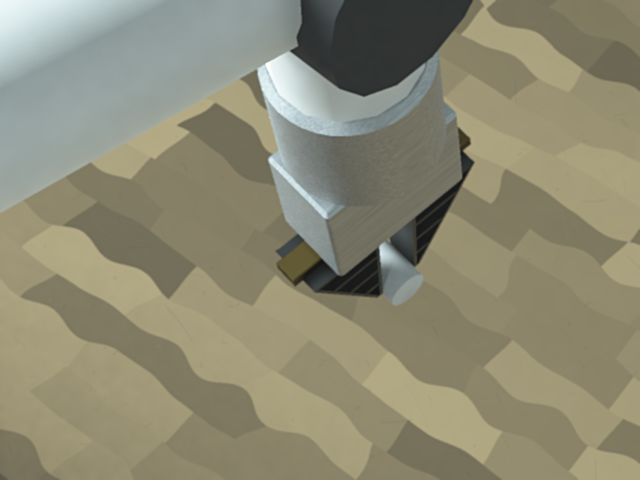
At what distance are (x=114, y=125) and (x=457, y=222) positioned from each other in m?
1.632

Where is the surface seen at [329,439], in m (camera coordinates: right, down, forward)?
(0.010, 0.213, 1.954)

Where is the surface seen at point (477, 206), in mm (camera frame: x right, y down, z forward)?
(182, -39, 2125)

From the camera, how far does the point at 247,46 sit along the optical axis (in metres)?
0.517

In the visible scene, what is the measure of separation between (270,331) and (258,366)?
0.154 ft

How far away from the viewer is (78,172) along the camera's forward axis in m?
2.176

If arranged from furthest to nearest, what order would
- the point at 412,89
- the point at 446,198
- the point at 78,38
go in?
the point at 446,198 → the point at 412,89 → the point at 78,38

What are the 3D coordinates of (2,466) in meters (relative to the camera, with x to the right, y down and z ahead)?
(-0.337, 0.241, 1.950)

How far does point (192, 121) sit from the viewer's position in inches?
87.19

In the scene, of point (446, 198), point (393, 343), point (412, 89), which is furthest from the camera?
point (393, 343)

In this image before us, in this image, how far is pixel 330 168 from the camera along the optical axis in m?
0.632

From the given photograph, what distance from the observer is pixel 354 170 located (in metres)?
0.631

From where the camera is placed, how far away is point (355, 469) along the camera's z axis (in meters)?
1.932

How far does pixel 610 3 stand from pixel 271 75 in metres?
1.743

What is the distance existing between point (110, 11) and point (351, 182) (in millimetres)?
168

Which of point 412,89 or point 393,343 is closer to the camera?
point 412,89

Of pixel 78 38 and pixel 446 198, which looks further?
pixel 446 198

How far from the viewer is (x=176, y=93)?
0.506m

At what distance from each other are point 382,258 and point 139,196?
55.35 inches

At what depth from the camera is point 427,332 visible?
79.83 inches

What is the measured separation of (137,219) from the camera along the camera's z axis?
6.996 ft

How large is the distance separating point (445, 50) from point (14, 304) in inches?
24.34

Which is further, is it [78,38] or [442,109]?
[442,109]
